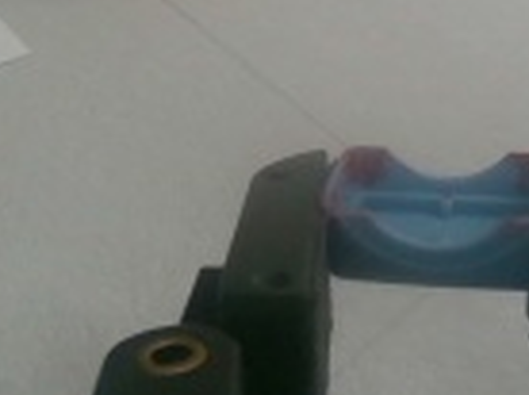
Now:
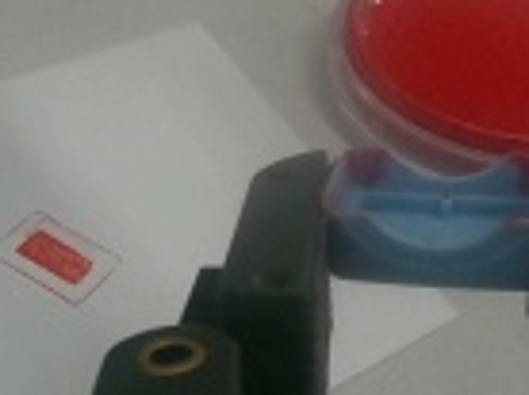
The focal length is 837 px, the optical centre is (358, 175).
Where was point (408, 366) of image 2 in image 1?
out of view
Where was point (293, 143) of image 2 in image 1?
out of view
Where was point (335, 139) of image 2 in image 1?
out of view
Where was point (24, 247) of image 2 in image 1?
out of view
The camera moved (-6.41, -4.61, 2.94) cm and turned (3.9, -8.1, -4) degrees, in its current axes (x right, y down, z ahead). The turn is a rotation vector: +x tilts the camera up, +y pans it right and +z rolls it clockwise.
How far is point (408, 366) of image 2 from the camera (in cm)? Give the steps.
In image 1: out of view, so can't triangulate
Depth by eye ~ 15.5 cm
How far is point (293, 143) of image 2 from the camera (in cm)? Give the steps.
In image 1: out of view, so can't triangulate
Depth by eye ~ 19.1 cm
